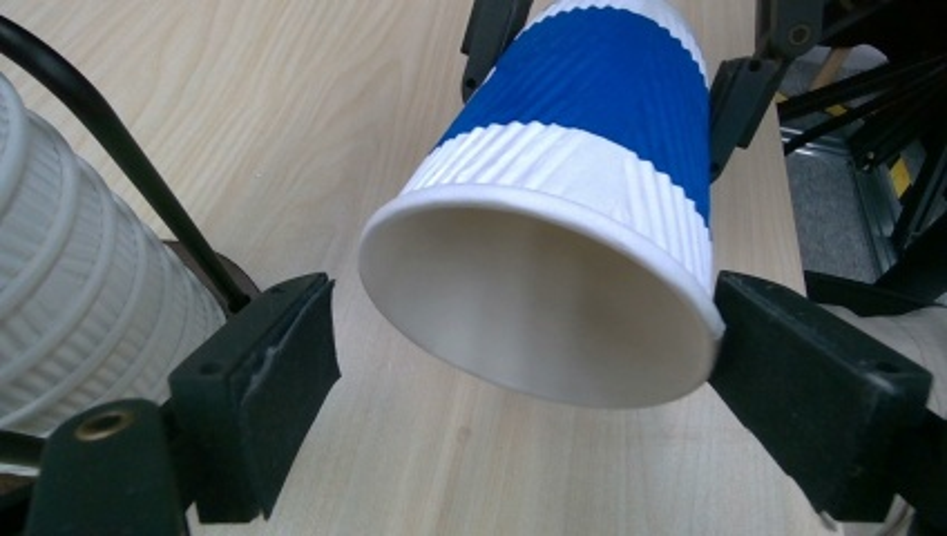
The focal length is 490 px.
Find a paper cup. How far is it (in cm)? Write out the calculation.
Pixel: (534, 255)
Edges: (524, 32), (548, 398)
Size in the image = sqrt((548 - 524)**2 + (398 - 32)**2) = 367 px
Real size ~ 9.0 cm
Distance = focal length * real size / size in the image = 490 * 9.0 / 367 = 12.0 cm
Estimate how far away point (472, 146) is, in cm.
9.1
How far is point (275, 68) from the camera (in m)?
0.284
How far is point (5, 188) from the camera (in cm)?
8.9
